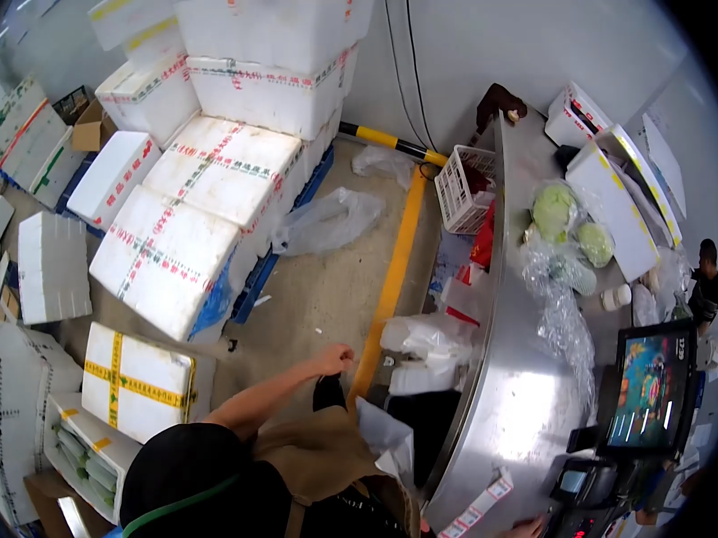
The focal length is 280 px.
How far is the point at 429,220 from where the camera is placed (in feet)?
5.116

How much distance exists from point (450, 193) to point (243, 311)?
114.3cm

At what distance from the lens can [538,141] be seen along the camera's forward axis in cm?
88.8

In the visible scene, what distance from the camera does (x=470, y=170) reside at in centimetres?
131.9

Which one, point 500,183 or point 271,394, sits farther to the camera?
point 500,183

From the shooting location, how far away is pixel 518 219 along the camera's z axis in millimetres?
678

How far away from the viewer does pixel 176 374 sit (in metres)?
0.833

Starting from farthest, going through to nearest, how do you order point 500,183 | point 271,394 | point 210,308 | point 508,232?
point 210,308 → point 500,183 → point 508,232 → point 271,394

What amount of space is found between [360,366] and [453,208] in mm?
887

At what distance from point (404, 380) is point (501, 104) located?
3.574 feet

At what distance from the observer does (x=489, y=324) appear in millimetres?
579

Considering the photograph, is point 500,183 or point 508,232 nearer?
point 508,232

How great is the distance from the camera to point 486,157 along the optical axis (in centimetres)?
128.8

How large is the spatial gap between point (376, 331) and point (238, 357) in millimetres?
686

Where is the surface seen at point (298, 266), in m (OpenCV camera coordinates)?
(-0.316, -0.013, 1.420)

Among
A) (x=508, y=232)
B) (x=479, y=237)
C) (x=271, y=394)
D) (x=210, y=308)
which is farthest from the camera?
(x=479, y=237)

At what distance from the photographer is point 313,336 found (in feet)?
4.270

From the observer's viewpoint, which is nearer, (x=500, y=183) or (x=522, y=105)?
(x=500, y=183)

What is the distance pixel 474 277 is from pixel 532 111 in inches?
34.67

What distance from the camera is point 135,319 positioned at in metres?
1.068

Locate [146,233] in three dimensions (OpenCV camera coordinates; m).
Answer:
(-0.797, -0.139, 0.814)

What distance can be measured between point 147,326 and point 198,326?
58.1 centimetres

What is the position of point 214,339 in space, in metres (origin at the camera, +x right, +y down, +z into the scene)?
(-0.630, 0.314, 1.067)
